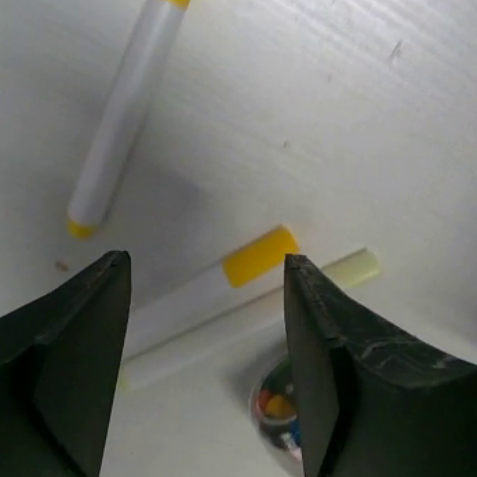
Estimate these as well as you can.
<question>How far are the gripper fingertips from the pens located at (208, 290)? A rough figure will do.</question>
<answer>From the end effector fingertips to the pens located at (208, 290) it is 8 cm.</answer>
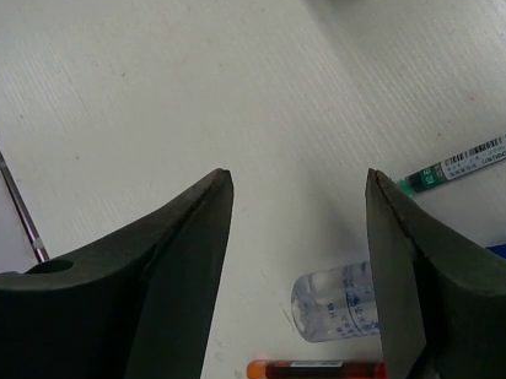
<question>How far are the gripper fingertips from the red pen located at (306, 369)? A rough figure will do.</question>
<answer>From the end effector fingertips to the red pen located at (306, 369) it is 15 cm.</answer>
